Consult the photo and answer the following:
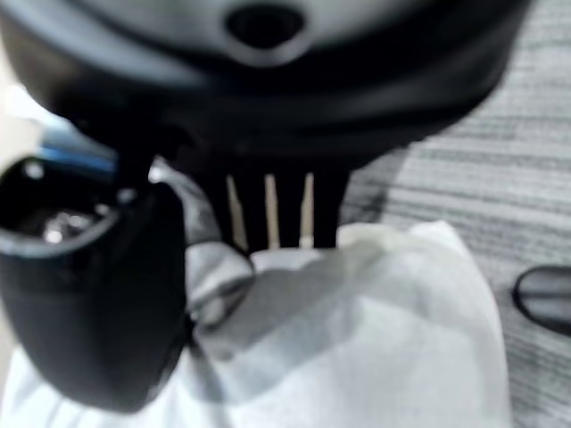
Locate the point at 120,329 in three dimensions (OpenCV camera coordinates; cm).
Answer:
(-4.8, 3.1, 7.8)

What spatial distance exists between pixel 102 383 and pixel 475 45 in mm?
126

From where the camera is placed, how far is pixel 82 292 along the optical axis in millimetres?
64

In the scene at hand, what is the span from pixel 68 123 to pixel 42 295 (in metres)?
0.040

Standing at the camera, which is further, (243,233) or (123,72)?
(243,233)

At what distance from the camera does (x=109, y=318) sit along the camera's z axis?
7.4cm

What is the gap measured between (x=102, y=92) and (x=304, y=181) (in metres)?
0.082

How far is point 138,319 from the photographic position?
0.083m

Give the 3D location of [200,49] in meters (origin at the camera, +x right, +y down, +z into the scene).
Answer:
(-0.014, -0.028, 0.043)

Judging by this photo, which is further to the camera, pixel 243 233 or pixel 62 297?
pixel 243 233

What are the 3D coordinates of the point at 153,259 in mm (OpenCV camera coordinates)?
(-41, 11, 82)

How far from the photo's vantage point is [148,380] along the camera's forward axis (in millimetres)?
97

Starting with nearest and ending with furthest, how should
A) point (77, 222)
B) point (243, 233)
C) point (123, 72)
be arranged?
point (123, 72) → point (77, 222) → point (243, 233)

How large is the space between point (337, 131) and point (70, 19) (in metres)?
0.048

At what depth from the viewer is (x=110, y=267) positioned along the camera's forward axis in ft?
0.222

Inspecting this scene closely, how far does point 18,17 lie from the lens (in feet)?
0.124

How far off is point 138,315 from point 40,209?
0.039 m

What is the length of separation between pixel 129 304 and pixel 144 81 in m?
0.062

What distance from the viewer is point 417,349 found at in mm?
131

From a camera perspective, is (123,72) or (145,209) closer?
(123,72)

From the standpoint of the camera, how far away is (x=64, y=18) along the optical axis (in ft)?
0.127

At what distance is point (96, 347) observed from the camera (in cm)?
7.4

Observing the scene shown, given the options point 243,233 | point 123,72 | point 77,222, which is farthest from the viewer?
point 243,233
